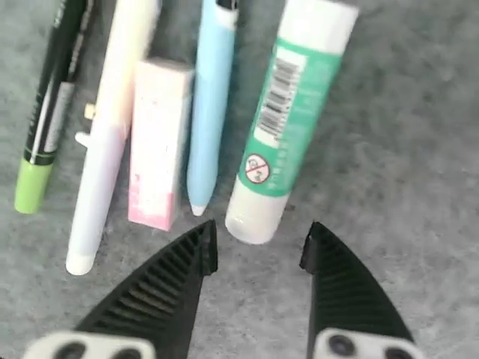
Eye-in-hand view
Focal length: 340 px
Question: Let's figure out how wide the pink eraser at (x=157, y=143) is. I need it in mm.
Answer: approx. 18 millimeters

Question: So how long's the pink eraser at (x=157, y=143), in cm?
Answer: approx. 6 centimeters

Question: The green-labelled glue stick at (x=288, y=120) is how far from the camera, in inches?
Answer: approx. 4 inches

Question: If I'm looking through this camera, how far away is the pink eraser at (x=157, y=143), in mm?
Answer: approx. 113 millimeters

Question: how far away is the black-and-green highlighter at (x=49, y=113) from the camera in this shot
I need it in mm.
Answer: approx. 116 millimeters

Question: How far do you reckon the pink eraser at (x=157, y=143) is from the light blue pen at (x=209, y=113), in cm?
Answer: approx. 2 centimeters

